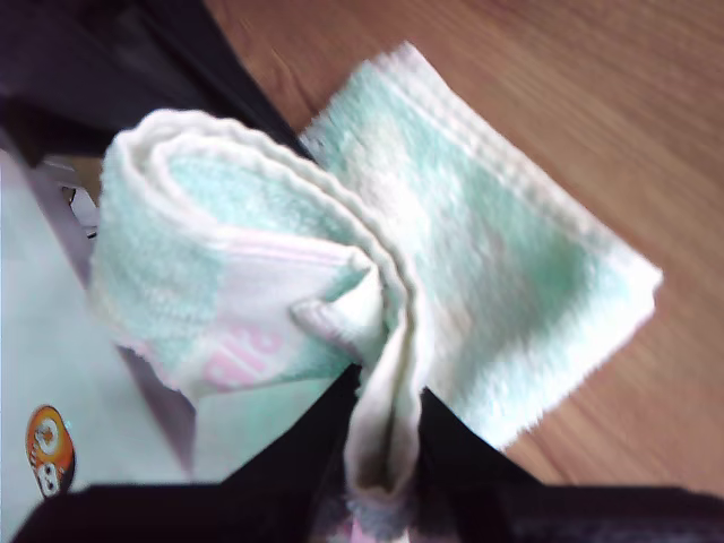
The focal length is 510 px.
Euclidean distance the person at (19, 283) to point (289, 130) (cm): not in view
est. distance point (466, 458) to point (551, 336) (cm): 6
the tea towel at (260, 260) ↔ point (509, 312) distance (cm): 7
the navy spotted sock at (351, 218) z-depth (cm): navy spotted sock not found
